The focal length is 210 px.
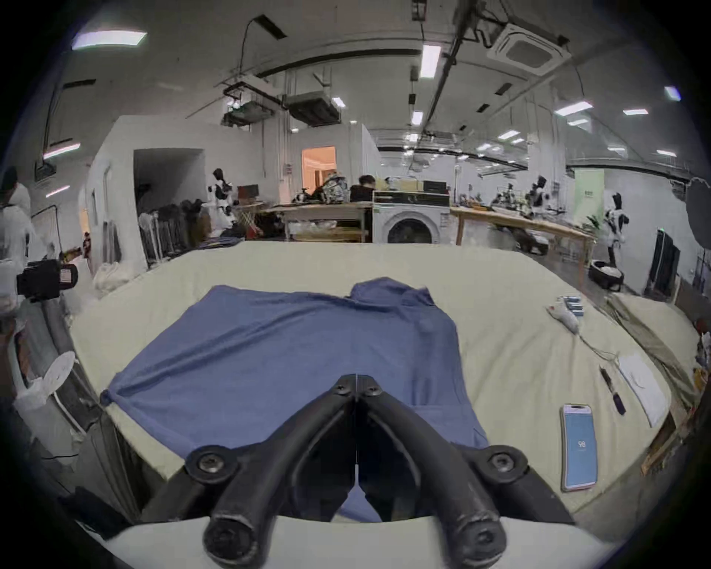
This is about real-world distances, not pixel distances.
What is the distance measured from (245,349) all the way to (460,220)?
1.665 meters

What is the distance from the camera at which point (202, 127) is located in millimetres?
3209

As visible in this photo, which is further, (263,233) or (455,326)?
(263,233)

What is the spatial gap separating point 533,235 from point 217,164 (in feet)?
23.970

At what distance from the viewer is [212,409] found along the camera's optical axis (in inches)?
9.51

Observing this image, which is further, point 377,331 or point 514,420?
point 377,331

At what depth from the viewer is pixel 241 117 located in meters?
4.022

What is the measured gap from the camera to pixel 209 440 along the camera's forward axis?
196 millimetres

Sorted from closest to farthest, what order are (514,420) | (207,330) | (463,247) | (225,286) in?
(514,420) < (207,330) < (225,286) < (463,247)

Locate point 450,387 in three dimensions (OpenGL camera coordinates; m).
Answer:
(0.150, -0.161, -0.284)

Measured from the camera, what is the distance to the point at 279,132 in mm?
4958

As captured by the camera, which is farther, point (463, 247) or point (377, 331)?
point (463, 247)

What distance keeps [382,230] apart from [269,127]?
6.091 meters

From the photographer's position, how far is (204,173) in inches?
146.36

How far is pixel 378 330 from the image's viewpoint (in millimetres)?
427

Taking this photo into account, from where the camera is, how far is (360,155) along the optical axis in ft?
18.208

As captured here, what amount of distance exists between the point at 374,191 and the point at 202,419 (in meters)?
1.608

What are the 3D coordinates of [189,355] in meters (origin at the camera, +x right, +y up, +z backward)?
(-0.344, -0.146, -0.332)

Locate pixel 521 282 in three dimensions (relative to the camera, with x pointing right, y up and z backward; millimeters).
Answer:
(621, 9, -628)

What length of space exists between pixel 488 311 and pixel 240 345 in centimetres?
58.9

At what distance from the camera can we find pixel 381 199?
1.489 m

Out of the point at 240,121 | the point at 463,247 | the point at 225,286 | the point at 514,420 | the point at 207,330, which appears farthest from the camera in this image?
the point at 240,121

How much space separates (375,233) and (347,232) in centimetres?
47.3
